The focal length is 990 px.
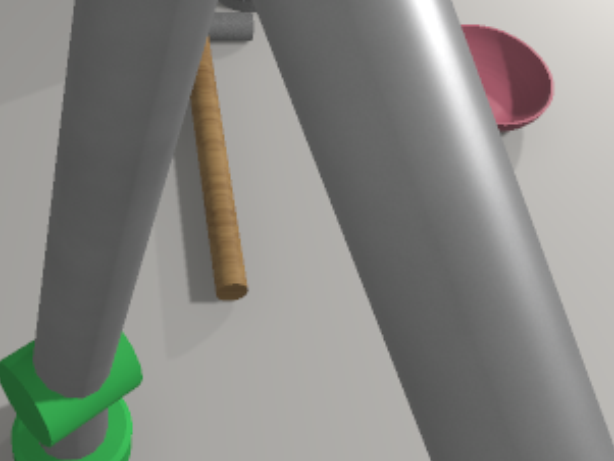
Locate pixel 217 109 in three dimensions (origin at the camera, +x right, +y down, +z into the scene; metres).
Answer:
(-0.078, -0.106, 0.869)

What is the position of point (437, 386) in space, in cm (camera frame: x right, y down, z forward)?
(3.0, 3.6, 23.1)

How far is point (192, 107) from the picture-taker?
874mm

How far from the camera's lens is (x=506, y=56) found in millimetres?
974

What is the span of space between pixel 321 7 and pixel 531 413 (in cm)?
10.3

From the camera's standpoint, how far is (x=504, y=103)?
0.956m

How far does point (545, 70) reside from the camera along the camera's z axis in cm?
94.5

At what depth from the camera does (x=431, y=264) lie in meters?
0.222

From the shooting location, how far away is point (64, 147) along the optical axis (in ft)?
1.247

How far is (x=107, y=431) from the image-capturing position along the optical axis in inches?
26.55

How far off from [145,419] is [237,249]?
146mm

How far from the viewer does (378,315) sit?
24.0 cm
